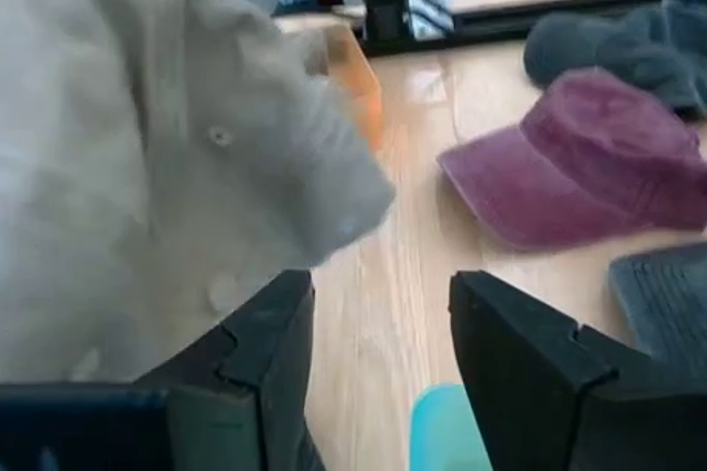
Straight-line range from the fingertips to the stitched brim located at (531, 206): 29 centimeters.
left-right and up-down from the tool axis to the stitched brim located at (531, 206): Right by 13 centimeters; down by 8 centimeters.
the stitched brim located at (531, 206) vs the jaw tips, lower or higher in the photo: Higher.
